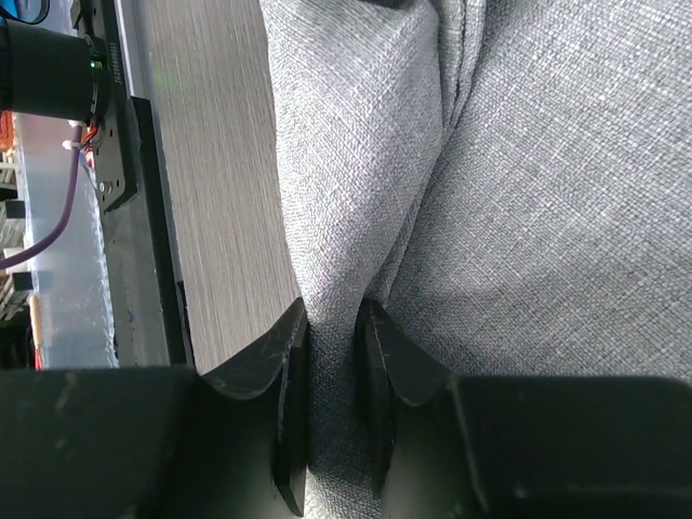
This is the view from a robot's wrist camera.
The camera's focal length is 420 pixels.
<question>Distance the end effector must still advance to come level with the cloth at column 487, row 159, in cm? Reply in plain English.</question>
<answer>Along the gripper's pointing direction, the cloth at column 487, row 159 lies ahead of the fingertips by 1.6cm.</answer>
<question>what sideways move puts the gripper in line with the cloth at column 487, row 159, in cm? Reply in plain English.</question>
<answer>In the left-right direction, the cloth at column 487, row 159 is displaced from the claw by 4.2cm right.</answer>
